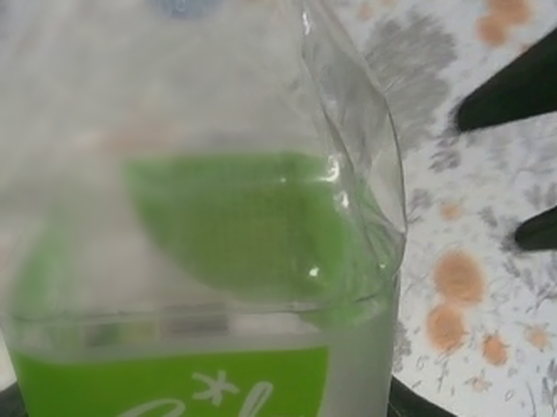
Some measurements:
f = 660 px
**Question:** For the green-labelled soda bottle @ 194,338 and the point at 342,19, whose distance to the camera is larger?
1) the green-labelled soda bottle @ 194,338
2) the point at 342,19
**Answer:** 2

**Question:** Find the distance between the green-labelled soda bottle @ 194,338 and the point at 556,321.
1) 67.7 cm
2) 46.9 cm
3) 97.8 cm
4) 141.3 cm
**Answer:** 2

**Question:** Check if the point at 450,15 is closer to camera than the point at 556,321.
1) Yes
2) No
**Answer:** 2

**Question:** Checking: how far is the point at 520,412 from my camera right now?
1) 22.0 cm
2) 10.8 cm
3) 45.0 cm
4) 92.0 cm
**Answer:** 3

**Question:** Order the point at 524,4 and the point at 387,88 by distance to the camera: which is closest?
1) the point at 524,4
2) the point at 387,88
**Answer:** 2

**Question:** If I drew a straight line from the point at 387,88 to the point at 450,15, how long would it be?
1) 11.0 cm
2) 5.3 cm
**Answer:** 1

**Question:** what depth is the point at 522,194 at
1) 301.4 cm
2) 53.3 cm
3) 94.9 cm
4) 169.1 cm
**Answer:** 2

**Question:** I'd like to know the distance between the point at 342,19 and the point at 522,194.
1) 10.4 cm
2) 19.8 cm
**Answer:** 2

